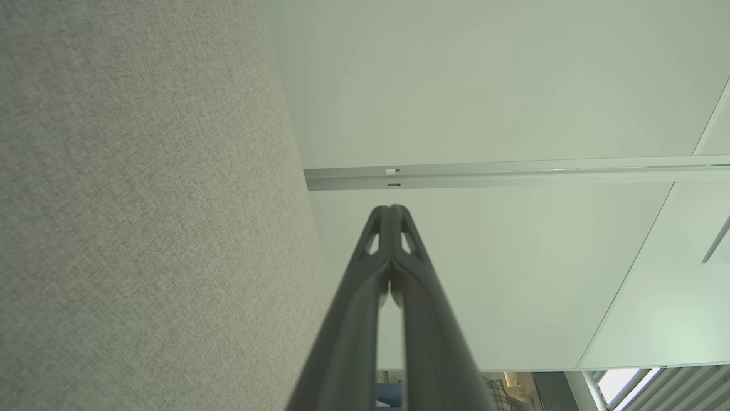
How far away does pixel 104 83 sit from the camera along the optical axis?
15.3cm

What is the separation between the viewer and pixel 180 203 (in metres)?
0.202

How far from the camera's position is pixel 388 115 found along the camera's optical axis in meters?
0.697

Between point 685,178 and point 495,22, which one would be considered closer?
point 495,22

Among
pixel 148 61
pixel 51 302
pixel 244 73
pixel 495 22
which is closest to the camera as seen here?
pixel 51 302

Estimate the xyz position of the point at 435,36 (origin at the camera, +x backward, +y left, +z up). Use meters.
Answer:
(-0.587, -0.143, 0.340)

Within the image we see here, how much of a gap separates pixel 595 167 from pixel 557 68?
0.933 feet

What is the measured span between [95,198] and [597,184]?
0.946 metres

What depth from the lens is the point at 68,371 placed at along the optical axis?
0.138 metres

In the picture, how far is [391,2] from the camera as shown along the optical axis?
0.564 metres

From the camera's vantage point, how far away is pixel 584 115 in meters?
0.641

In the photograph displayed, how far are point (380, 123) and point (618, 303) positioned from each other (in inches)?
40.44

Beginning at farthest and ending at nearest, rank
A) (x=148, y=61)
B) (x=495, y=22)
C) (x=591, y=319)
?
(x=591, y=319)
(x=495, y=22)
(x=148, y=61)

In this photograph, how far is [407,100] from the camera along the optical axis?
67.0cm

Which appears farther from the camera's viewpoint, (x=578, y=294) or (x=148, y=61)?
(x=578, y=294)

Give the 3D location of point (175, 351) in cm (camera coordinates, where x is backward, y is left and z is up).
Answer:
(-19.8, 12.0, -9.3)

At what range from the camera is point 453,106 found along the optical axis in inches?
26.17

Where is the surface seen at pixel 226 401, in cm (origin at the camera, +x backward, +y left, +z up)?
(-24.6, 10.9, -15.6)

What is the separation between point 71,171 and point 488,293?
109.3 centimetres

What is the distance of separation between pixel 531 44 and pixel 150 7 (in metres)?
0.640

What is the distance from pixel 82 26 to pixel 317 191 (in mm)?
706

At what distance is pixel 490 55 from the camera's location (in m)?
0.593
